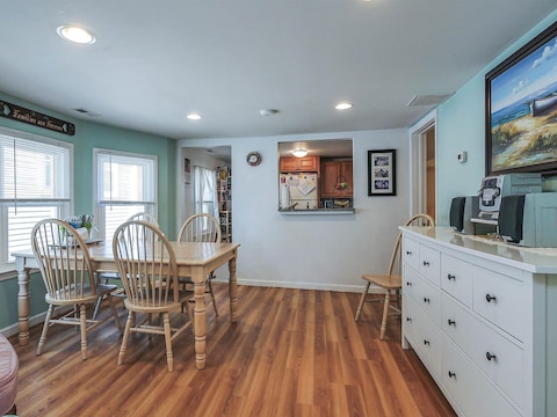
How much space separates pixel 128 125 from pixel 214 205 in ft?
8.35

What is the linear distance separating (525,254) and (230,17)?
5.42ft

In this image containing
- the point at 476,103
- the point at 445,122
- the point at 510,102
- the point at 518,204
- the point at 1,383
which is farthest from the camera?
the point at 445,122

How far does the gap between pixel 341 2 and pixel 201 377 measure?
7.45 ft

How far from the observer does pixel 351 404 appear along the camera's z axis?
1832 millimetres

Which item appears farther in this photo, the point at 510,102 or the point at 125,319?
the point at 125,319

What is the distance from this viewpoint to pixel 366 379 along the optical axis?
210 cm

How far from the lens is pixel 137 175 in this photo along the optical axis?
3.96 m

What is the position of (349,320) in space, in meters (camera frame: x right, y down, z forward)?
(0.67, 1.09, 3.15)

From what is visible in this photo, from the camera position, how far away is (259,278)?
4.39 m

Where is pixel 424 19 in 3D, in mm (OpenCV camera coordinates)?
(710, -945, 1658)

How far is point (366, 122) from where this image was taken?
3731 mm

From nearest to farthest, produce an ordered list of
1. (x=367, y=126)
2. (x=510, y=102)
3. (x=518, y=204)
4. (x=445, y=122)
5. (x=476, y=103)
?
(x=518, y=204)
(x=510, y=102)
(x=476, y=103)
(x=445, y=122)
(x=367, y=126)

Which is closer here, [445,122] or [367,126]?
[445,122]

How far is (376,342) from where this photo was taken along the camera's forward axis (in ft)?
8.79

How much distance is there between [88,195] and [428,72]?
3438 millimetres

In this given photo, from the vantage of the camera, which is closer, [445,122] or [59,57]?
[59,57]

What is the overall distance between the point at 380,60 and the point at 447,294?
1.47 meters

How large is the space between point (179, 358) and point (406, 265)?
6.06ft

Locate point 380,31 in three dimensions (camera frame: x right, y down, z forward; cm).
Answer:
(53, -95, 175)

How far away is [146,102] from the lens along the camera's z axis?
8.98ft

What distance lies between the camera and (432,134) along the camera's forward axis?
4.07 meters

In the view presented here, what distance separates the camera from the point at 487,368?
1.41m
